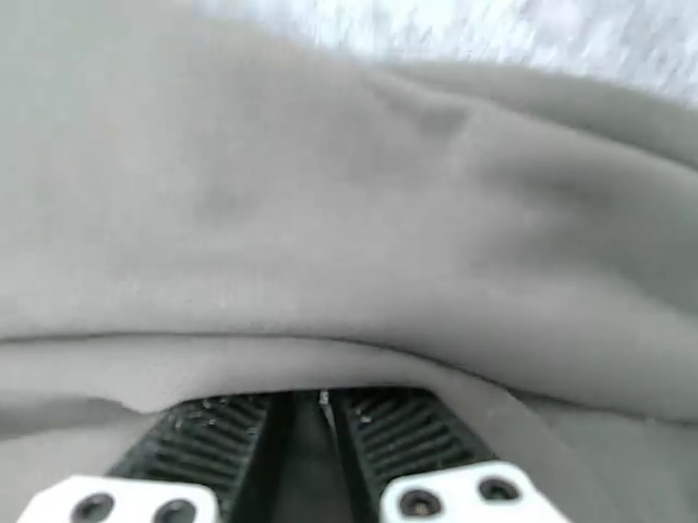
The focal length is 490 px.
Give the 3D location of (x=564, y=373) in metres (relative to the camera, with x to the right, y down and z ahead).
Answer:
(0.060, 0.031, 0.132)

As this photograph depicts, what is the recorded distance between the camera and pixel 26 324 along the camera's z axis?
0.128 meters

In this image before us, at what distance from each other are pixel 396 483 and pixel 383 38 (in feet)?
0.333

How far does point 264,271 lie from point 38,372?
0.064 meters

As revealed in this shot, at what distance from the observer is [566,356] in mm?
130

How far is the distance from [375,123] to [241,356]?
0.232 ft

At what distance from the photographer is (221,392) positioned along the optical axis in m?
0.121

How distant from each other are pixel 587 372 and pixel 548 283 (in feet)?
0.082

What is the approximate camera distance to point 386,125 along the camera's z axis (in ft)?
0.443

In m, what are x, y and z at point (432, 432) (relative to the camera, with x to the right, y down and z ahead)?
(0.021, 0.039, 0.110)

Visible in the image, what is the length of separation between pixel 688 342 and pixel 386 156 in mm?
96

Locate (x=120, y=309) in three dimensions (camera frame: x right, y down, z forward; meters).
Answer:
(-0.055, 0.014, 0.126)

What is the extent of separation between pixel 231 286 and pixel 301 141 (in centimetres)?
4.3

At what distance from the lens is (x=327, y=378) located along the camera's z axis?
12.3cm

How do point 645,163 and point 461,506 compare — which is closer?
point 461,506

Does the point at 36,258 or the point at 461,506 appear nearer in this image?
the point at 461,506

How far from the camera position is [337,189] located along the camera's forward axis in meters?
0.135

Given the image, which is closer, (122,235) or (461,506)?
(461,506)

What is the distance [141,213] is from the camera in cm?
13.2

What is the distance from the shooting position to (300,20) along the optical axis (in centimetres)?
12.3

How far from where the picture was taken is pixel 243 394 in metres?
0.124
